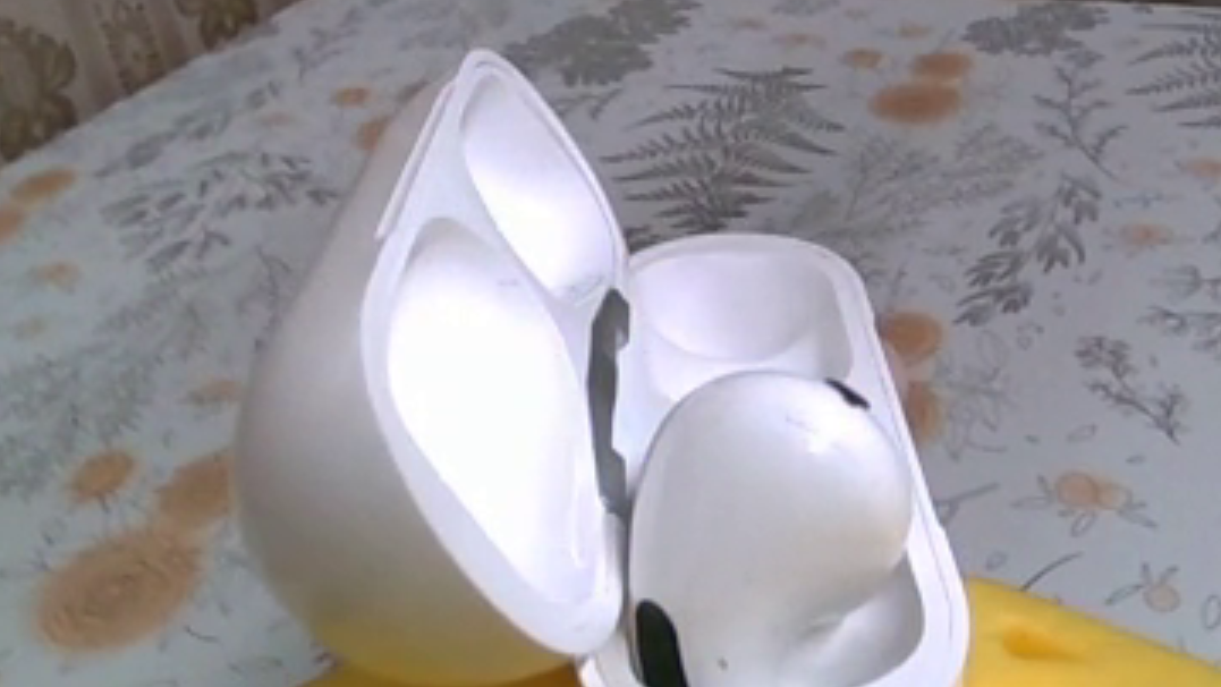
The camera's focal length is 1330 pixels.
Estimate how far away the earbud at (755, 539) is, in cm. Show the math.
Physical span ≈ 1.4 cm
Endpoints: (630, 539), (906, 539)
Span in pixels = 906 − 630 = 276 px
Distance = focal length × physical span / span in pixels = 1330 × 1.4 / 276 = 6.7 cm
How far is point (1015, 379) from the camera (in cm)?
41.2
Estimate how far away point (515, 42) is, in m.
0.701
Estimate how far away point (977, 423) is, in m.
0.393
